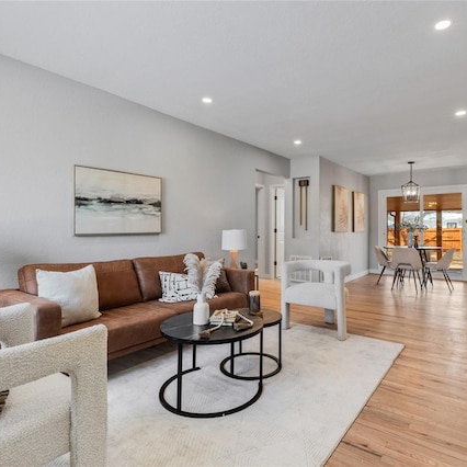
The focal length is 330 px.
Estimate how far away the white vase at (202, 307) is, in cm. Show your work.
Endpoints: (201, 293), (201, 326)
Real size ≈ 22.6 cm
Size in pixels = 326 − 293 = 33 px
Depth = focal length × real size / size in pixels = 330 × 22.6 / 33 = 226.0 cm
